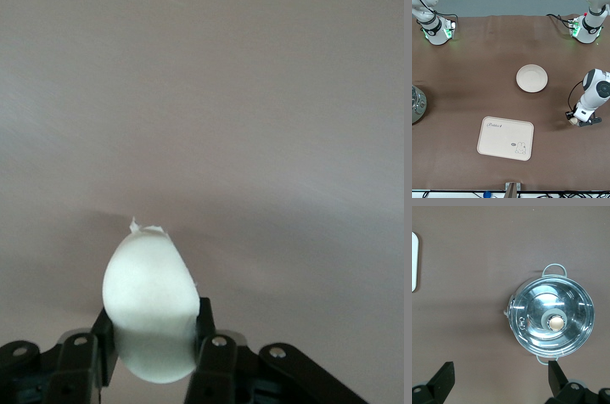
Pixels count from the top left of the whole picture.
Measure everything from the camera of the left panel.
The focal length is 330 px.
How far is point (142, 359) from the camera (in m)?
0.14
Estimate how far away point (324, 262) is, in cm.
20.2
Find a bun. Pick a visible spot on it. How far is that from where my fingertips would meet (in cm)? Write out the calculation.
Where the fingertips would meet: at (157, 328), depth: about 16.4 cm
Bun: at (150, 306), depth: about 13.4 cm
Forward = object depth - fingertip depth = 13.4 - 16.4 = -3.0 cm
Right of the fingertips: about -0.1 cm
Down from the fingertips: about -2.1 cm
Straight-line distance = sqrt(forward^2 + right^2 + down^2) = sqrt((-3.0)^2 + (-0.1)^2 + (-2.1)^2) = 3.7 cm
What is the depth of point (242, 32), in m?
0.18
